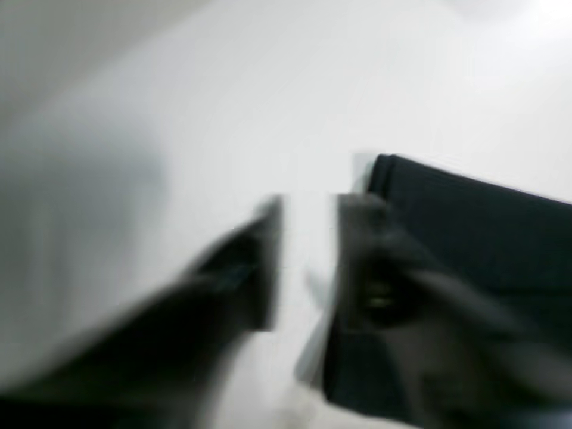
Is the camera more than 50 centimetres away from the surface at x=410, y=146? no
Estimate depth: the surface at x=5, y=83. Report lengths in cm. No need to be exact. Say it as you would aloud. twenty-seven centimetres
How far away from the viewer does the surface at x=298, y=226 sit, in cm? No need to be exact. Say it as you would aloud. twenty-three centimetres
